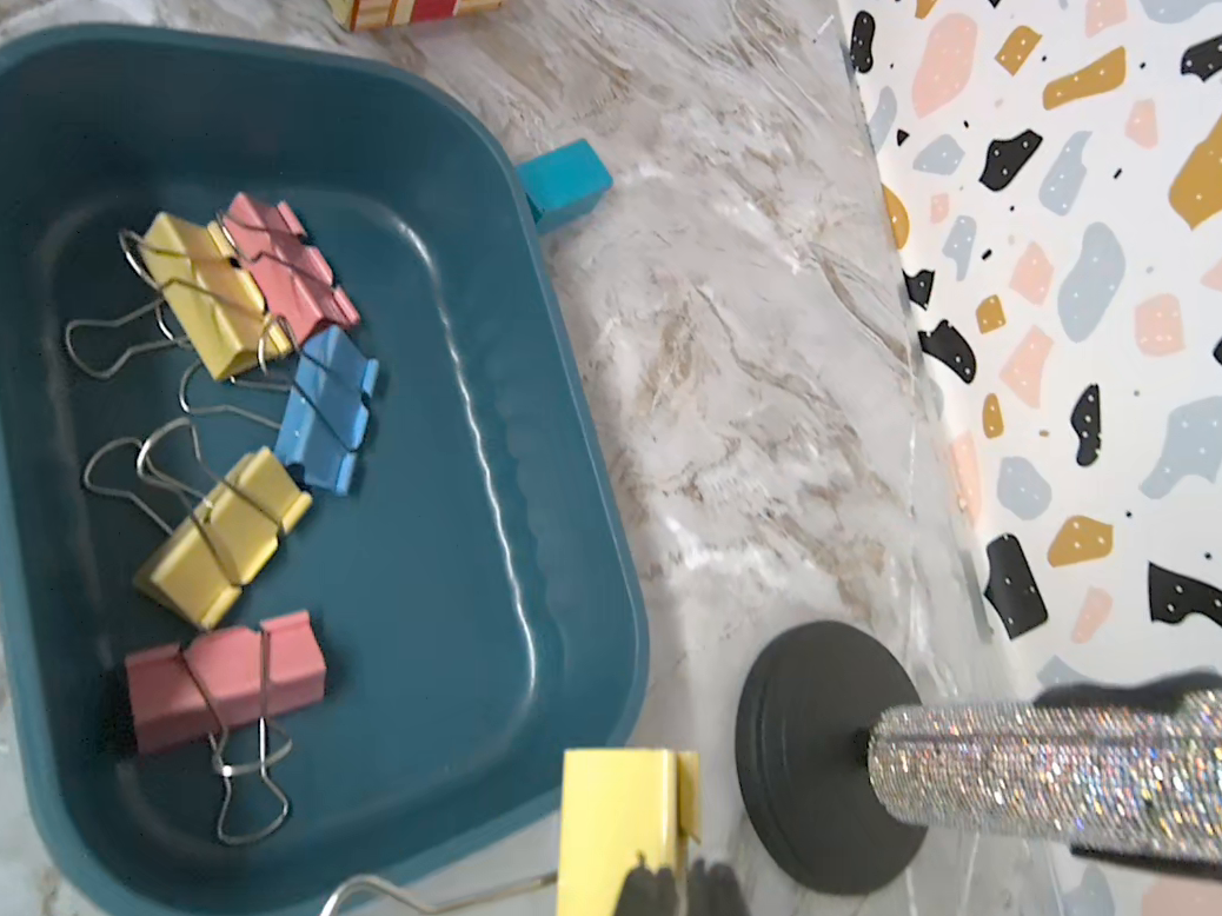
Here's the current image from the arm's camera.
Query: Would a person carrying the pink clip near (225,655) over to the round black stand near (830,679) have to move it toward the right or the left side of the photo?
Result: right
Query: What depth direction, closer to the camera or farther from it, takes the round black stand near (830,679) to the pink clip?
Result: closer
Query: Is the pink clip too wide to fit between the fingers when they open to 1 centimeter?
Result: yes
